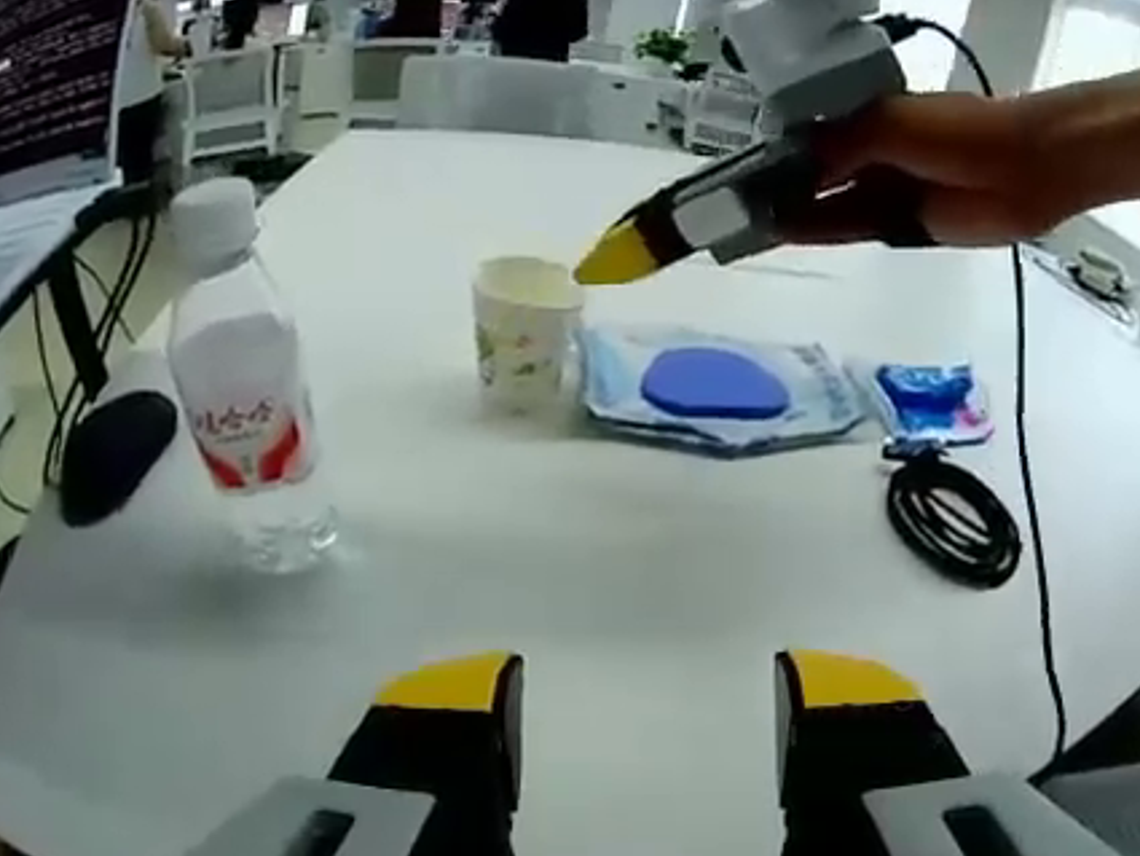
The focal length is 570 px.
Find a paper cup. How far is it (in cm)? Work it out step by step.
Pixel: (529, 299)
Edges: (529, 258), (529, 411)
Size in the image = 411 - 258 = 153 px
Actual size ~ 9.6 cm
Distance from the camera = focal length * actual size / size in the image = 570 * 9.6 / 153 = 35.8 cm
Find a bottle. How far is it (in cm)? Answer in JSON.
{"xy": [237, 366], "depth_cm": 15.4}
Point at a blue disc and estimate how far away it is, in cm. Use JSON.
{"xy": [690, 379], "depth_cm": 39.8}
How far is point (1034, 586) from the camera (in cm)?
30.9
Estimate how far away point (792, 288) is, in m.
0.61
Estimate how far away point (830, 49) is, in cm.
18.9
